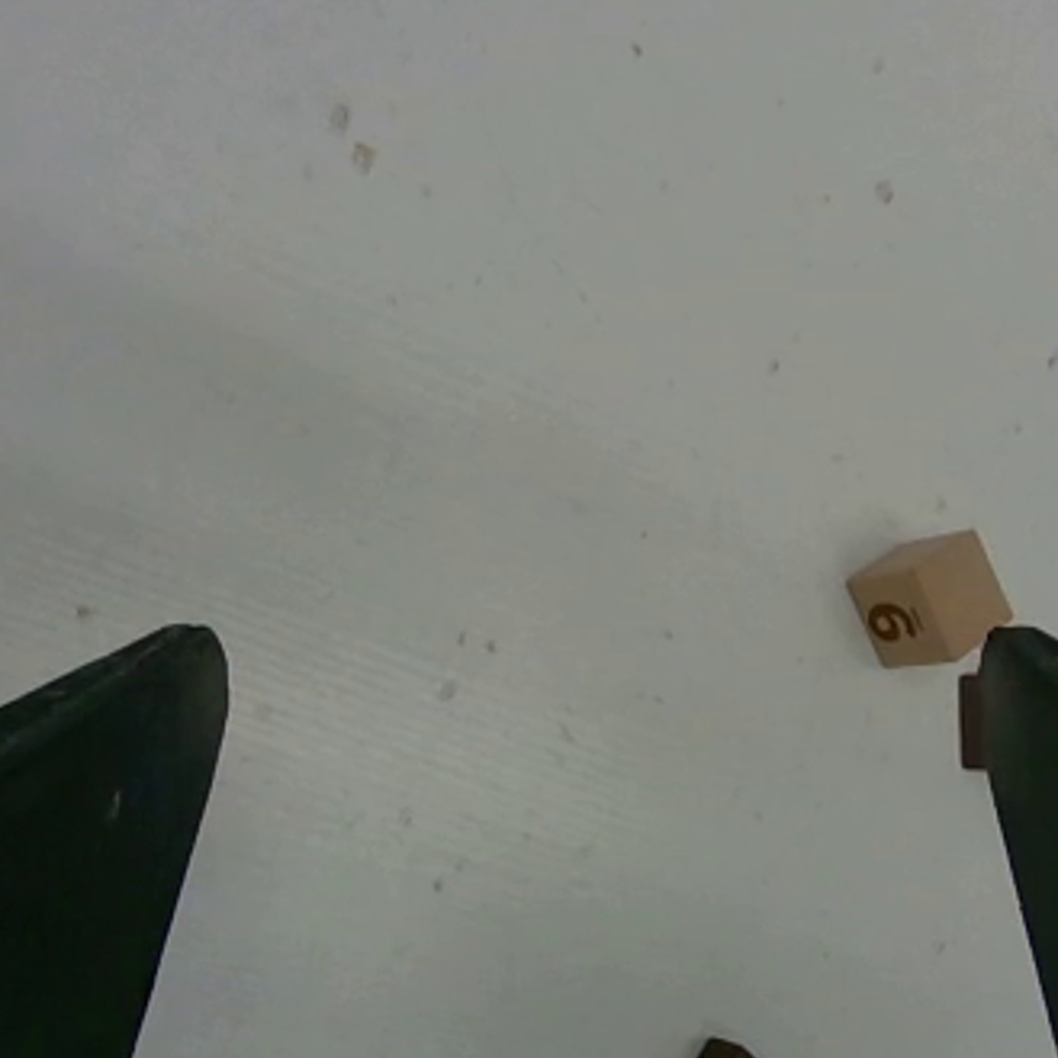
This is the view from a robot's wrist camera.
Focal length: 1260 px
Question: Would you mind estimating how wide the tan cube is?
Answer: 4.1 centimeters

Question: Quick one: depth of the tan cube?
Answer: 35.8 centimeters

